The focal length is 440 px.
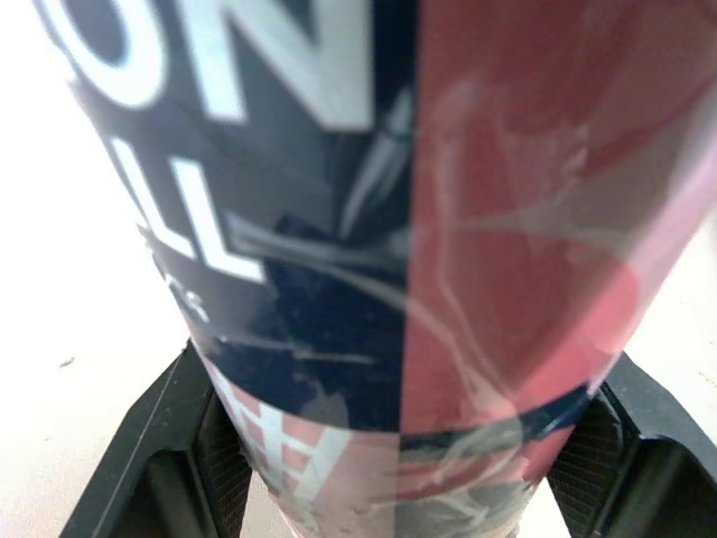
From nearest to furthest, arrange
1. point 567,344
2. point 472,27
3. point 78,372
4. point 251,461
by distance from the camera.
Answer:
point 472,27 → point 567,344 → point 251,461 → point 78,372

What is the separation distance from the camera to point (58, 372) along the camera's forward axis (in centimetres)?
11.7

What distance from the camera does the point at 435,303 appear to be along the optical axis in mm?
43

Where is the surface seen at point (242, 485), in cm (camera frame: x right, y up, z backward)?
(-2.0, -3.7, -7.4)

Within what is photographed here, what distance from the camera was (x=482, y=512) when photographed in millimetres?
65

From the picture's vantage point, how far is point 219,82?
0.033 meters

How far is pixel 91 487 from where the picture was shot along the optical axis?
0.056m

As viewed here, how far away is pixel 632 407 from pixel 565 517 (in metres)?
0.025

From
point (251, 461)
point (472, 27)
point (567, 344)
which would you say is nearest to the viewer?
point (472, 27)

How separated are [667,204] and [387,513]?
0.171 feet

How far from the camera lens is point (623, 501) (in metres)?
0.062

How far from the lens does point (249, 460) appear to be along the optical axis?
73 millimetres

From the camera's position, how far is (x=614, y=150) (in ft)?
0.117

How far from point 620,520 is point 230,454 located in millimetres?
59

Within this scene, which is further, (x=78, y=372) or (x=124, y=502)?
(x=78, y=372)

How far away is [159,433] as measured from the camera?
61mm

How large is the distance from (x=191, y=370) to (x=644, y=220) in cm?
6.5

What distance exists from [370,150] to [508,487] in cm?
5.4

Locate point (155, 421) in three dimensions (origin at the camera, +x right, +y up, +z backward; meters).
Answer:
(-0.029, -0.022, -0.062)

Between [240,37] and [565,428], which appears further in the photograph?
[565,428]

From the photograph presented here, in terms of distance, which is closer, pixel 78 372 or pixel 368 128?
pixel 368 128

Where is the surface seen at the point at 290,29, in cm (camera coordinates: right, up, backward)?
(-0.5, 1.7, -3.0)
